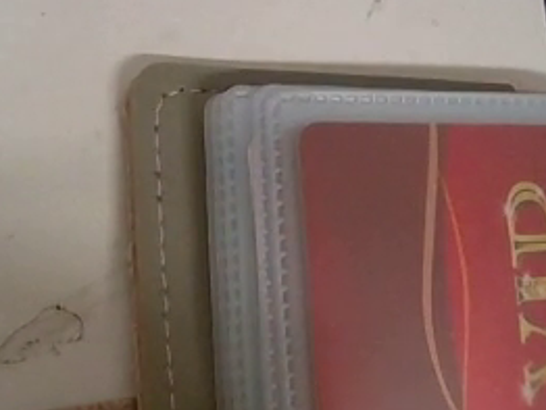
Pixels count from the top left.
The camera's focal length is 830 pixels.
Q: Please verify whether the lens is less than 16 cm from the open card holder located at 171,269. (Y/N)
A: Y
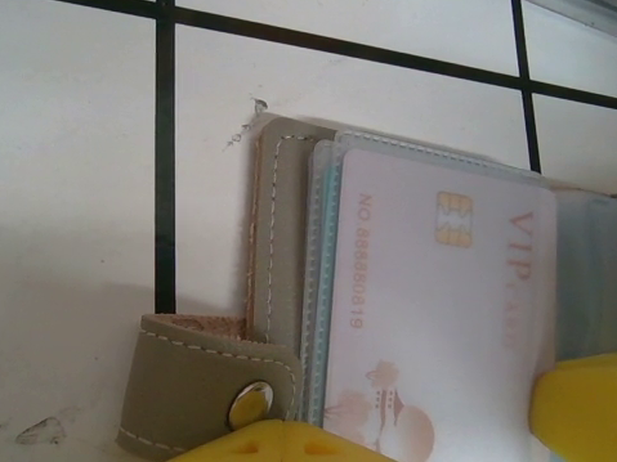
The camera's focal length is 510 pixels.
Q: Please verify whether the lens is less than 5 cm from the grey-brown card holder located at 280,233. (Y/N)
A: N
